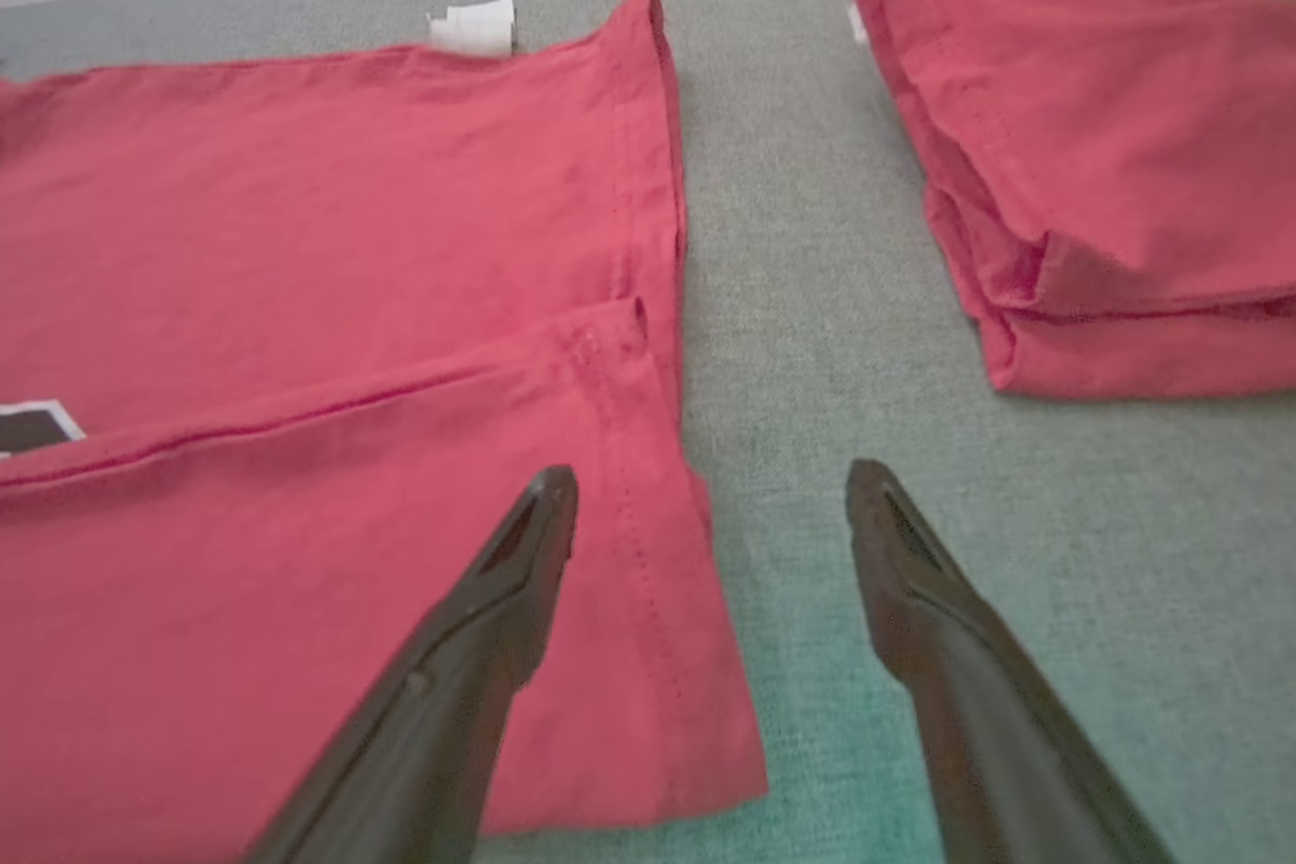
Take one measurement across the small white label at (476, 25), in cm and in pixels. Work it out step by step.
Physical size ≈ 3.3 cm
Edge pixels: (428, 25), (515, 25)
Size in the image = 515 - 428 = 87 px
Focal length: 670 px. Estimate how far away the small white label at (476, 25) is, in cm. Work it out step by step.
Depth = focal length × physical size / size in the image = 670 × 3.3 / 87 = 25.4 cm
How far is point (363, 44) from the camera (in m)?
0.233
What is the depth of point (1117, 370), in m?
0.156
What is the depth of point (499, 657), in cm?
7.7
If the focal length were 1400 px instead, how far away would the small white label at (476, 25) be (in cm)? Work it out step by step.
Depth = focal length × physical size / size in the image = 1400 × 3.3 / 87 = 53.1 cm
